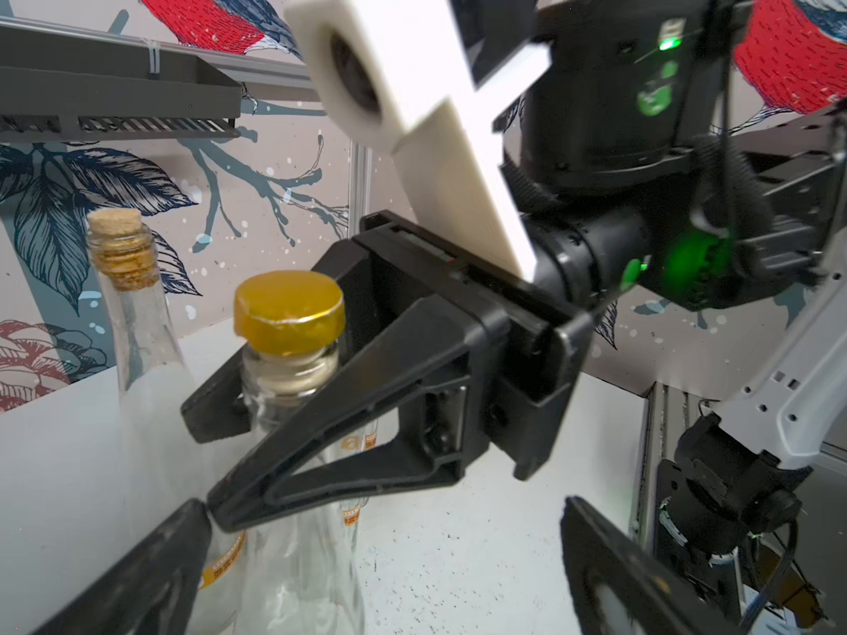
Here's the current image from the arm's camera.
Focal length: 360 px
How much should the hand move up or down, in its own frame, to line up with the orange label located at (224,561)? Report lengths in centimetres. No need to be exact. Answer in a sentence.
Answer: The gripper's vertical error to the orange label located at (224,561), expressed in its own frame, is 19 centimetres down.
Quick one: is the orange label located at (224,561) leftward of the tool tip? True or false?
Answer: true
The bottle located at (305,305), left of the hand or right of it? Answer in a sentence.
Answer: Horizontally, the bottle located at (305,305) is offset from the gripper to the left.
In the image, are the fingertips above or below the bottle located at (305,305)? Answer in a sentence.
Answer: In the image, the fingertips are below the bottle located at (305,305).
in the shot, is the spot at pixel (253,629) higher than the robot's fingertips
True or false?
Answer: False.
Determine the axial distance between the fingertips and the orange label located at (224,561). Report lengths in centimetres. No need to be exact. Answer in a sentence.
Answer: In the gripper's forward direction, the gap from the tips to the orange label located at (224,561) measures 10 centimetres.
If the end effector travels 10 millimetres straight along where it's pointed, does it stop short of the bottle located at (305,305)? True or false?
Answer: true
